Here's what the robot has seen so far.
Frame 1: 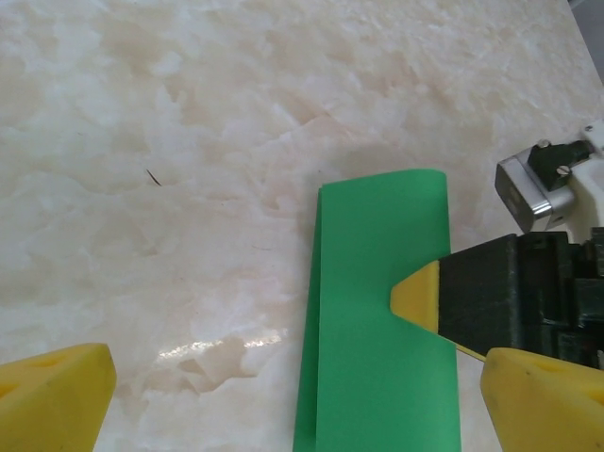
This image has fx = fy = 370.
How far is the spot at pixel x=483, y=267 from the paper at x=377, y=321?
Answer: A string stretched from the spot at pixel x=483, y=267 to the paper at x=377, y=321 would measure 78 millimetres.
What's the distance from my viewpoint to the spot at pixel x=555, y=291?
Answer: The photo places the spot at pixel x=555, y=291 at a depth of 145 millimetres.
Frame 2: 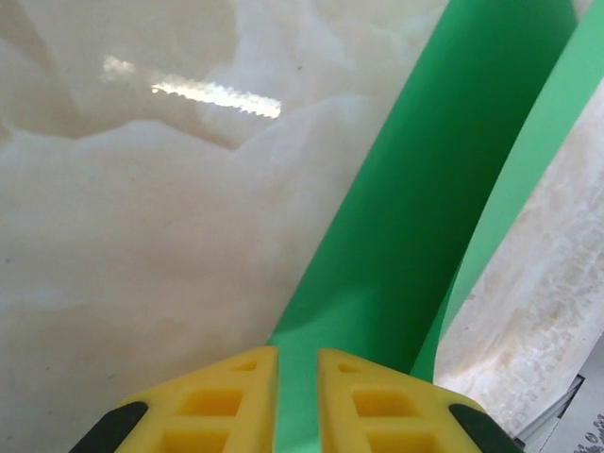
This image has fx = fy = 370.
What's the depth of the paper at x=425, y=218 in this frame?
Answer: Seen from the camera, the paper at x=425, y=218 lies at a depth of 118 millimetres.
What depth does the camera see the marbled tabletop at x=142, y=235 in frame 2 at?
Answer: The distance from the camera to the marbled tabletop at x=142, y=235 in frame 2 is 67 millimetres.
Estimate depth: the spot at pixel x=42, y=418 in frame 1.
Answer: The distance between the lens and the spot at pixel x=42, y=418 in frame 1 is 70 millimetres.
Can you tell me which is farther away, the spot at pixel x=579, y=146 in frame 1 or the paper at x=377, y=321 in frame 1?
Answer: Measured from the camera, the farther of the spot at pixel x=579, y=146 in frame 1 and the paper at x=377, y=321 in frame 1 is the paper at x=377, y=321 in frame 1.
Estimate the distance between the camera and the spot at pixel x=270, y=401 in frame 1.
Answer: The camera's distance to the spot at pixel x=270, y=401 in frame 1 comes out to 222 millimetres.
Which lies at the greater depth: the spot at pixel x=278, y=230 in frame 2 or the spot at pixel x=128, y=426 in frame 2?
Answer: Looking at the spot at pixel x=278, y=230 in frame 2 and the spot at pixel x=128, y=426 in frame 2, the one further back is the spot at pixel x=278, y=230 in frame 2.
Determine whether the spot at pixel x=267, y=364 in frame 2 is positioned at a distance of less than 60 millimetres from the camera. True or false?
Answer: false
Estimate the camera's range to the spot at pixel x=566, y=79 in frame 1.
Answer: The z-distance from the camera to the spot at pixel x=566, y=79 in frame 1 is 484 millimetres.
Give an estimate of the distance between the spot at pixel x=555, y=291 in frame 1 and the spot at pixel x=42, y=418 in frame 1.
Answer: The actual distance between the spot at pixel x=555, y=291 in frame 1 and the spot at pixel x=42, y=418 in frame 1 is close to 169 millimetres.
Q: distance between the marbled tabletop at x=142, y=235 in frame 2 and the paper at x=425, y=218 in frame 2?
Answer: As the crow flies, the marbled tabletop at x=142, y=235 in frame 2 to the paper at x=425, y=218 in frame 2 is 86 millimetres.
